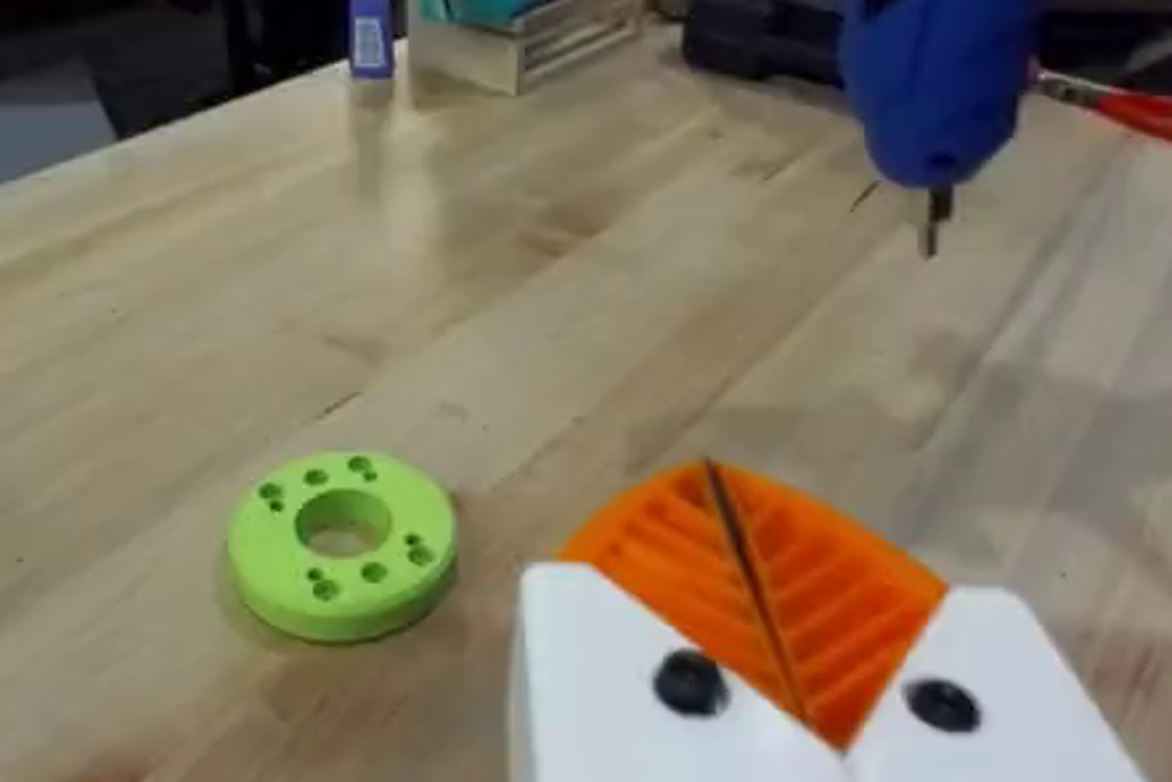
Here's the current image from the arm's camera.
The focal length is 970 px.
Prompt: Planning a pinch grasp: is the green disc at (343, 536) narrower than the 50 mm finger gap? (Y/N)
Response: N

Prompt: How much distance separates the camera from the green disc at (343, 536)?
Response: 396 mm.

